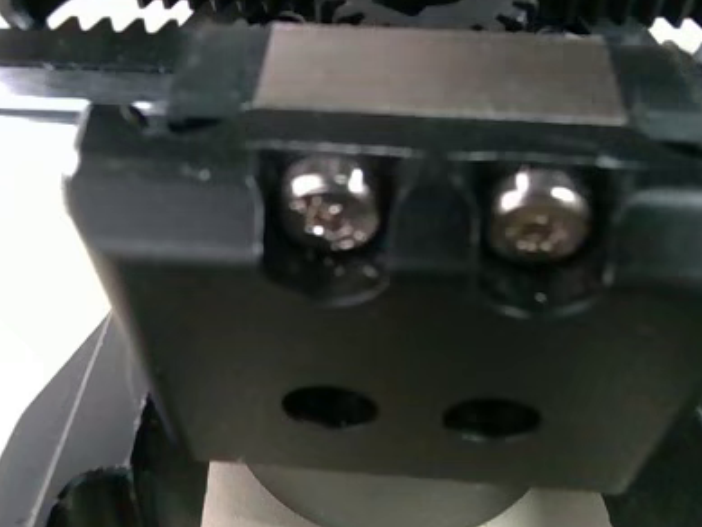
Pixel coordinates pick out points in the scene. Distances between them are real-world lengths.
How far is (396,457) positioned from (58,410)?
0.105 feet

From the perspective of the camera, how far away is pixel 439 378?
0.148 feet

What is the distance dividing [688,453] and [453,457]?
2.7 centimetres

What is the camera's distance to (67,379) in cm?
6.8

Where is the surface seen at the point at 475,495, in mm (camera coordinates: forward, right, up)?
(75, 13, -24)

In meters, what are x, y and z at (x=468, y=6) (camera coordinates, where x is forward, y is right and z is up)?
(0.049, 0.008, 0.018)

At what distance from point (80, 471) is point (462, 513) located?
4.0 centimetres

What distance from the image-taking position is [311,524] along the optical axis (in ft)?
0.29

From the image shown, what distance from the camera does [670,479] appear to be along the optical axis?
6.8cm

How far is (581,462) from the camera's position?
2.02 inches

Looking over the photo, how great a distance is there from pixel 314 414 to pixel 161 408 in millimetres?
11

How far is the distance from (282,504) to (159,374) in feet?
0.16

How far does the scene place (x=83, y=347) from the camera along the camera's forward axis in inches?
2.80

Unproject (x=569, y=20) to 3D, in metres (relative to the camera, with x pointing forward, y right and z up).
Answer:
(0.058, 0.018, 0.020)

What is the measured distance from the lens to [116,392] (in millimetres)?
66

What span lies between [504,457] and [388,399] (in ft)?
0.04

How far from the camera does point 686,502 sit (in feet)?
0.21

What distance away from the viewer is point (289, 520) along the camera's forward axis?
9.0 cm
